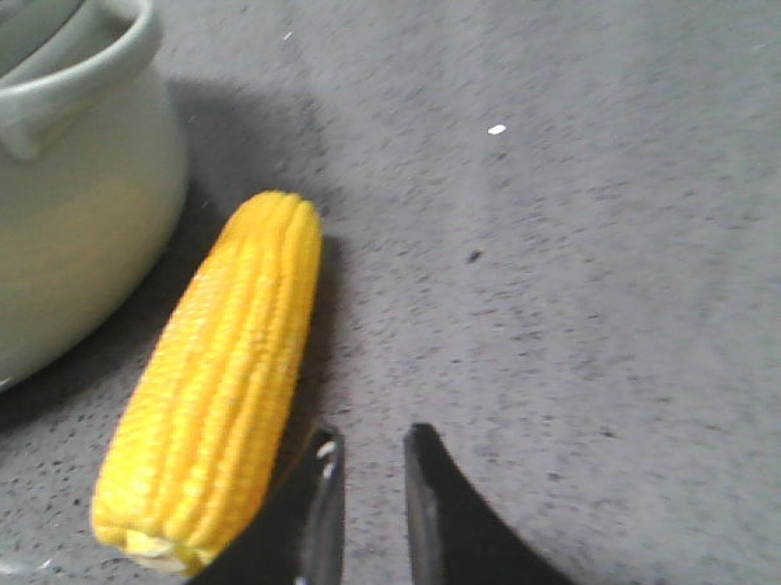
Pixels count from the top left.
Nudging the corn sideways with fingers on its left side in the camera's view: toward the gripper or away from the gripper?
toward the gripper
If I tell the robot to shift its gripper rightward in the camera frame, will that help it reach the corn?
no
